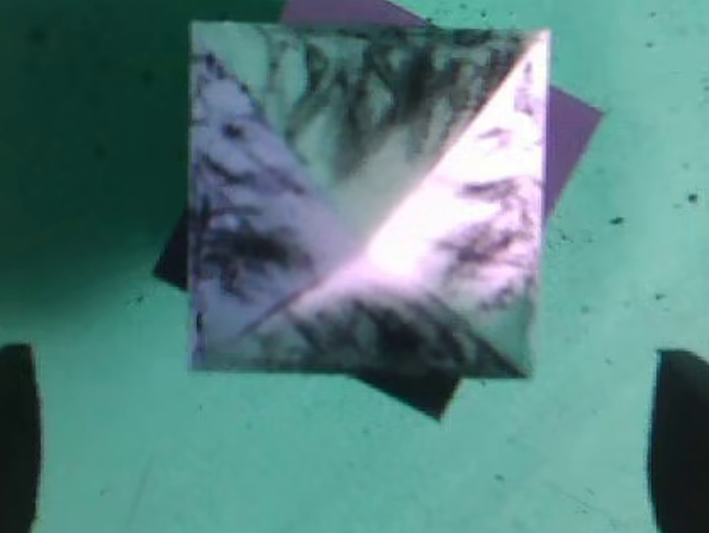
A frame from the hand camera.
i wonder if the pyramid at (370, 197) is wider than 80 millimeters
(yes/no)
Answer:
no
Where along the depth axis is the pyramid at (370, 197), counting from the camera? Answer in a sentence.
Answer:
I'd say 118 millimeters.
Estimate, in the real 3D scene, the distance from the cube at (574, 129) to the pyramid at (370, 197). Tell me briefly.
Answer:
Around 48 millimeters, point to point.
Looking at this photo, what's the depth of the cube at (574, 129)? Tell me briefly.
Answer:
Roughly 147 millimeters.
